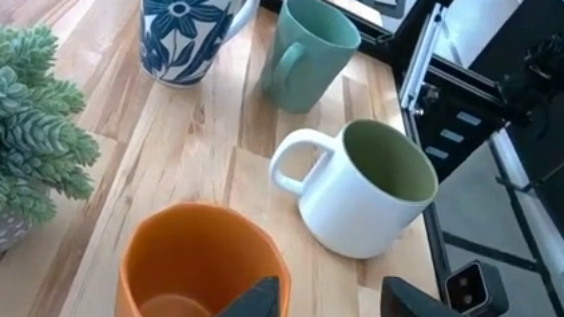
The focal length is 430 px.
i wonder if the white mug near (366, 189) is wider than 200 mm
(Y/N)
N
